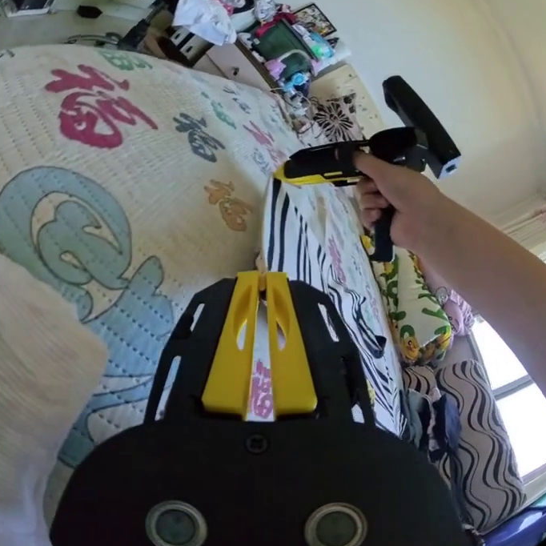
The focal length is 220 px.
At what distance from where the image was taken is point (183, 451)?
0.043 meters

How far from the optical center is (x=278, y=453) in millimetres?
45

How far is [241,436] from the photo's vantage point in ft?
0.158

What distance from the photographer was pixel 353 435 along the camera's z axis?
48mm

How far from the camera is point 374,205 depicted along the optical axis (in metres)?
0.204

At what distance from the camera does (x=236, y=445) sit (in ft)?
0.151

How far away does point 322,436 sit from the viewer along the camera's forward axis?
4.8 centimetres

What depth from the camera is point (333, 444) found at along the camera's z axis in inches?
1.83
